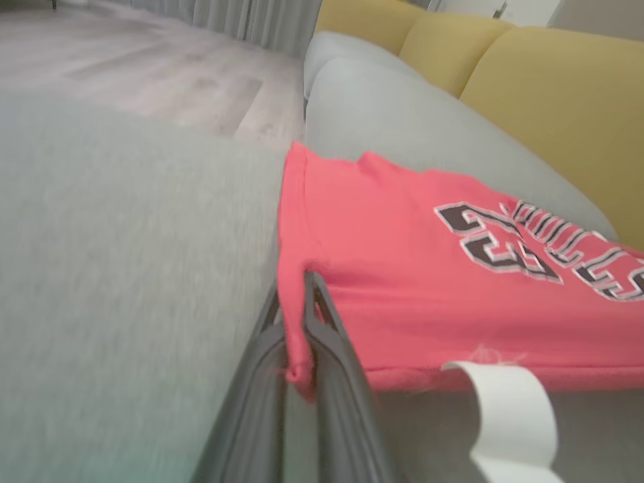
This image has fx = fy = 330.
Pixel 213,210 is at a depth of 19.6 centimeters.
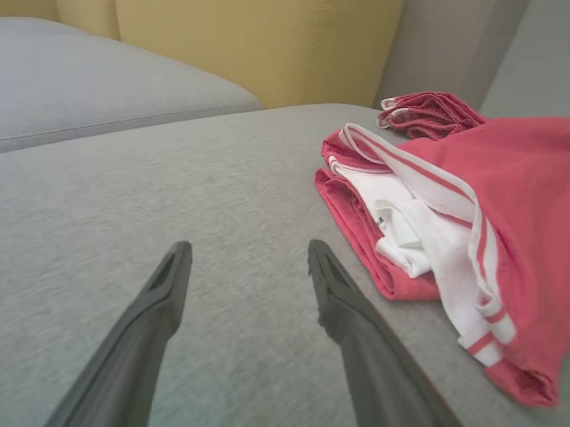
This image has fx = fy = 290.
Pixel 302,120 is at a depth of 38.1 centimeters.
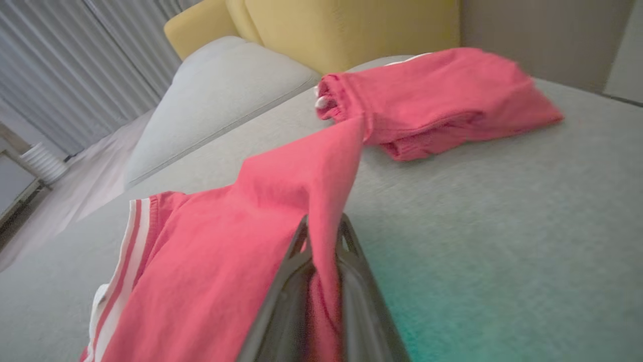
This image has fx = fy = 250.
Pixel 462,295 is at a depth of 12.8 centimeters.
